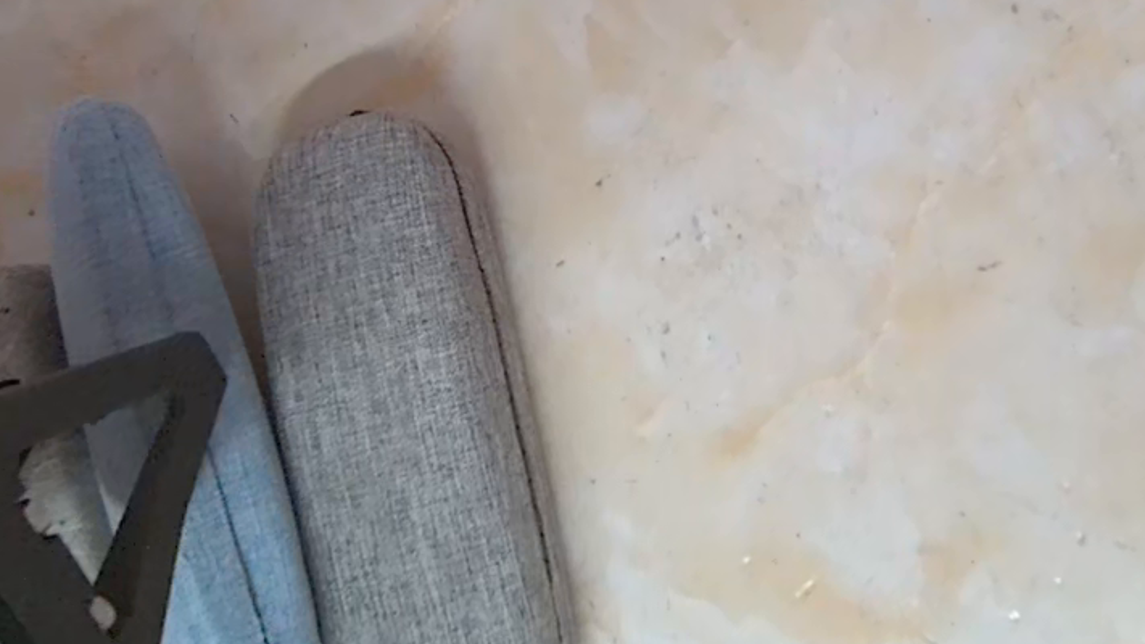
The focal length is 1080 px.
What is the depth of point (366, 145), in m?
0.28
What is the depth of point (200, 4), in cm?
32.5
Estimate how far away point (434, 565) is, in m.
0.26
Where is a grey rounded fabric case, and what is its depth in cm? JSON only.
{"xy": [398, 401], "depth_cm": 26.7}
